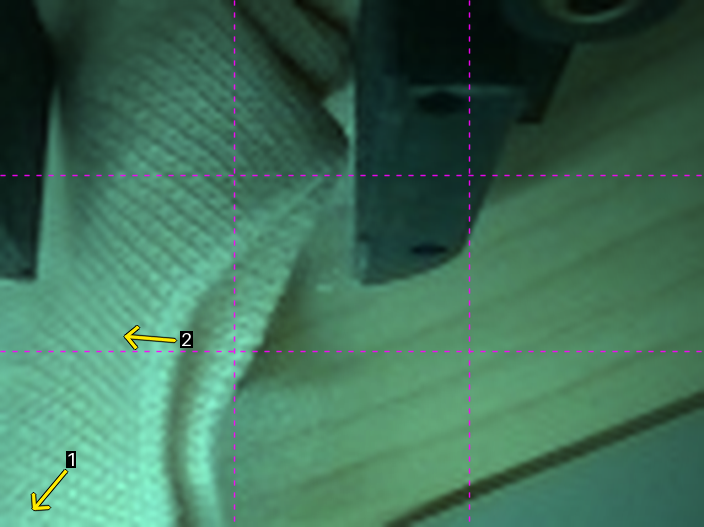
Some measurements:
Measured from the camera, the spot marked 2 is 93 mm away.
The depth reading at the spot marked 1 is 97 mm.
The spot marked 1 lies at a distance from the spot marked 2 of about 17 mm.
